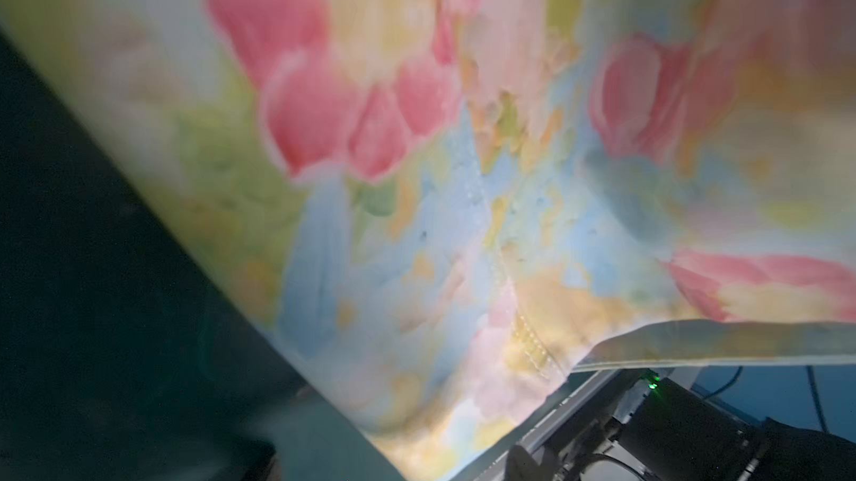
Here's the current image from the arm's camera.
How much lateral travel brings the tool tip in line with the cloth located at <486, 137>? That's 0.019 m to the right.
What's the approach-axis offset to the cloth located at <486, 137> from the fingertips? Roughly 0.011 m ahead of the tips.
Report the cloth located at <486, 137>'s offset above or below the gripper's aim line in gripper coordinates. Move the gripper 0.072 m up.
